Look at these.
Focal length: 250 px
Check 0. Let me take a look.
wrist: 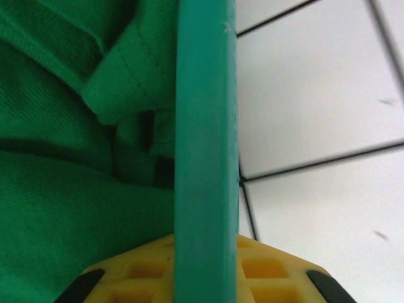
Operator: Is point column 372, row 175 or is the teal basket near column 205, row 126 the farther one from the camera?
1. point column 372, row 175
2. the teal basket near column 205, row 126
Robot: 1
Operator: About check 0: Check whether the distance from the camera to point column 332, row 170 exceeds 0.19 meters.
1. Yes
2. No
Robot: 2
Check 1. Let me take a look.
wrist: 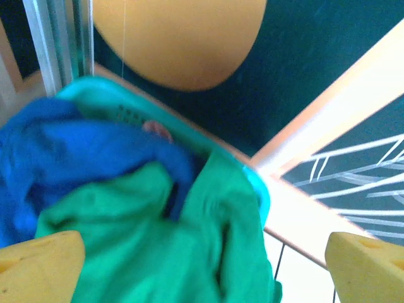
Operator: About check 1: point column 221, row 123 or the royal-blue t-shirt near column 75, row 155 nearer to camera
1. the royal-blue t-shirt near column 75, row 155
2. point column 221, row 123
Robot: 1
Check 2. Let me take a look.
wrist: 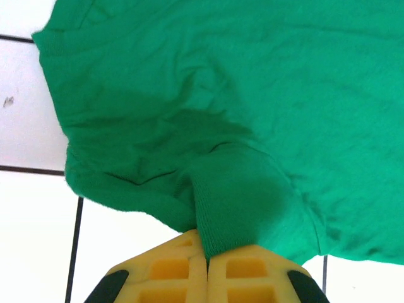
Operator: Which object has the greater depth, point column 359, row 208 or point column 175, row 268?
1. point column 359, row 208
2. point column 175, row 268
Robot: 1
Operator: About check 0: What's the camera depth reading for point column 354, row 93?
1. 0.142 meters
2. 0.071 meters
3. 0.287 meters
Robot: 1
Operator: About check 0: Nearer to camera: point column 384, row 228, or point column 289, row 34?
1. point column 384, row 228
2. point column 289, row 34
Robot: 1
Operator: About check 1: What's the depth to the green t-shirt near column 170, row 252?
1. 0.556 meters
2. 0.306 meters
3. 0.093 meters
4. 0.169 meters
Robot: 4
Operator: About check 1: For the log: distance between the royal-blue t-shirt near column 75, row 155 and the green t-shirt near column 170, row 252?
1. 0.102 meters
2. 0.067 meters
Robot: 1
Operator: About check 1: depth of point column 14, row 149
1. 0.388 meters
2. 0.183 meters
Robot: 2
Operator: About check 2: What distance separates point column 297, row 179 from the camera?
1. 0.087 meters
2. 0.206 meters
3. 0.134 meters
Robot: 2
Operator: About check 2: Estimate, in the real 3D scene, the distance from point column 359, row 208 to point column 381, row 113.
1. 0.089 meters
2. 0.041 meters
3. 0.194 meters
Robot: 1
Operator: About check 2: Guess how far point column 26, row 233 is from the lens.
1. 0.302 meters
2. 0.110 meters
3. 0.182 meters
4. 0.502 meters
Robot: 3
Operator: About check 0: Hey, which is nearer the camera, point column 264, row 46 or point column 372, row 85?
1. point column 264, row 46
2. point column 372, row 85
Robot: 2
